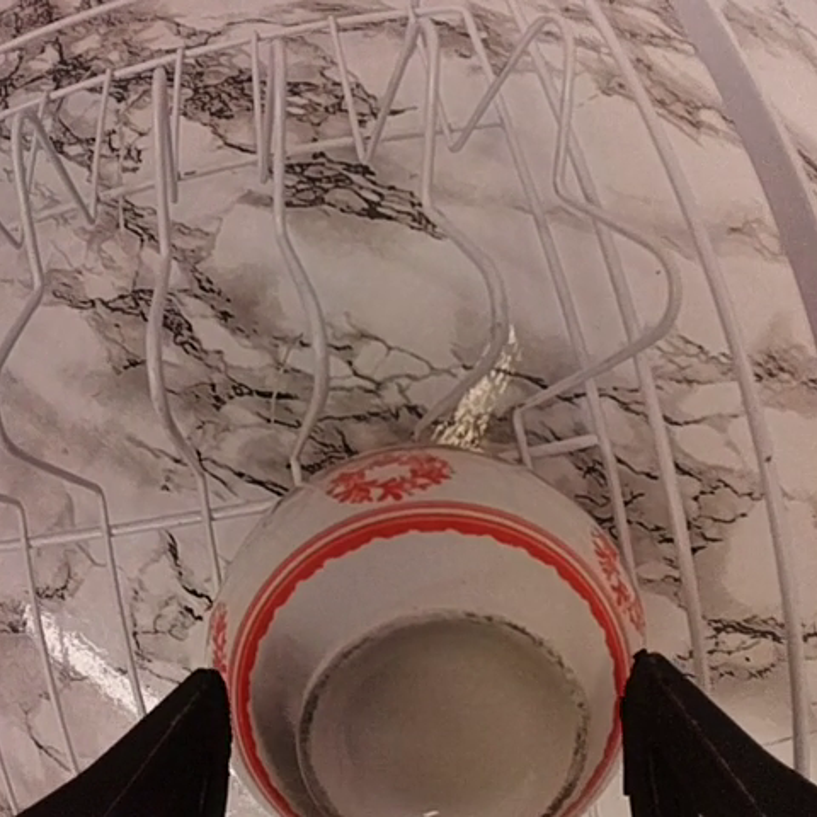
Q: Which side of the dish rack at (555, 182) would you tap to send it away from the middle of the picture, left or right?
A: Left.
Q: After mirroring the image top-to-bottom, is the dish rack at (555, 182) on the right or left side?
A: Right.
